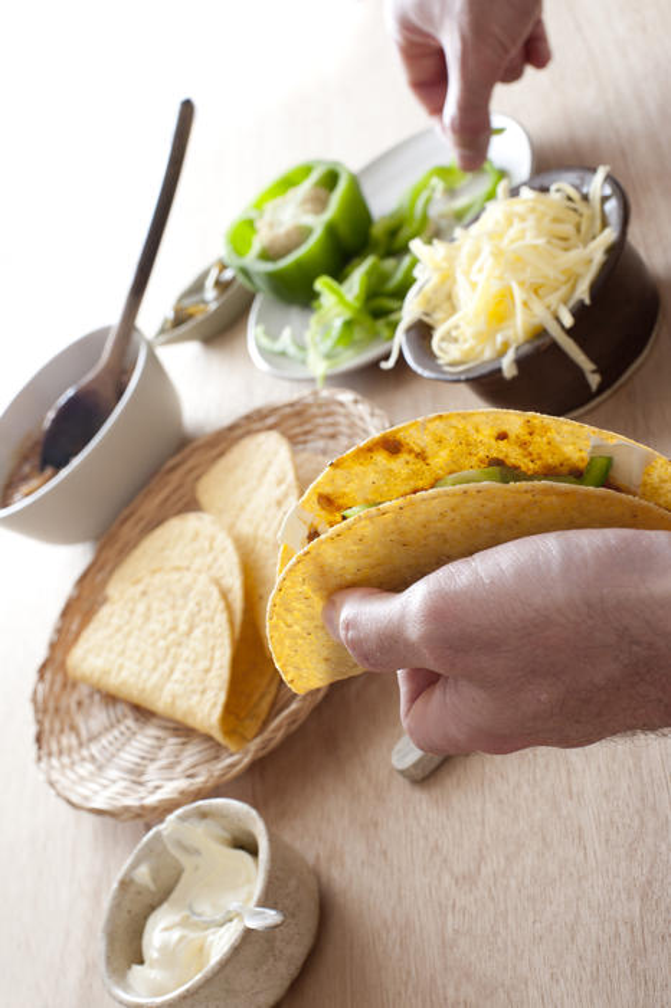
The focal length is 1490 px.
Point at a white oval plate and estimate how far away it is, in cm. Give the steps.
Position in the image: (383, 200)
Edges: (257, 365), (496, 114)
Size in pixels = √((496 - 257)² + (365 - 114)²) = 347 px
Real size ≈ 24.0 cm
Distance from the camera = focal length · real size / size in pixels = 1490 · 24.0 / 347 = 103.1 cm
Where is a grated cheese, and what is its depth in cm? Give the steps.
Position in the image: (510, 278)
Edges: (386, 365), (608, 169)
Size in pixels = √((608 - 386)² + (365 - 169)²) = 296 px
Real size ≈ 15.4 cm
Distance from the camera = focal length · real size / size in pixels = 1490 · 15.4 / 296 = 77.5 cm
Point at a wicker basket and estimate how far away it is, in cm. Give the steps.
Position in the image: (125, 732)
Edges: (88, 810), (313, 392)
Size in pixels = √((313 - 88)² + (810 - 392)²) = 475 px
Real size ≈ 27.6 cm
Distance from the camera = focal length · real size / size in pixels = 1490 · 27.6 / 475 = 86.6 cm
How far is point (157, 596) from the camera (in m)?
0.876
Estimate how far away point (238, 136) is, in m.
1.292
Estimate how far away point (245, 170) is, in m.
1.244
